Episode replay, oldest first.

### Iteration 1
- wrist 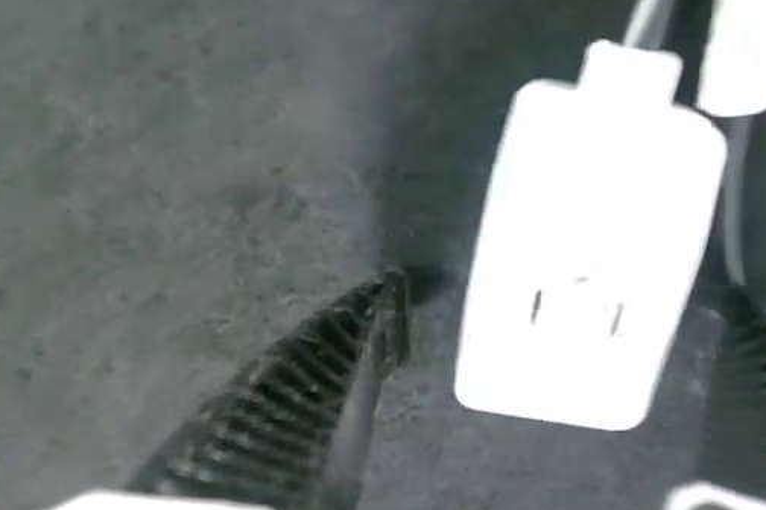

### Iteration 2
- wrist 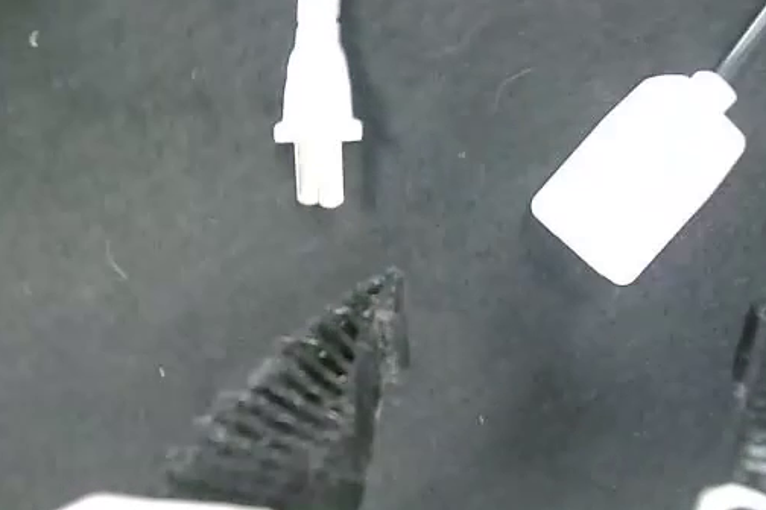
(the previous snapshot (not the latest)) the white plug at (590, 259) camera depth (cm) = 9.4
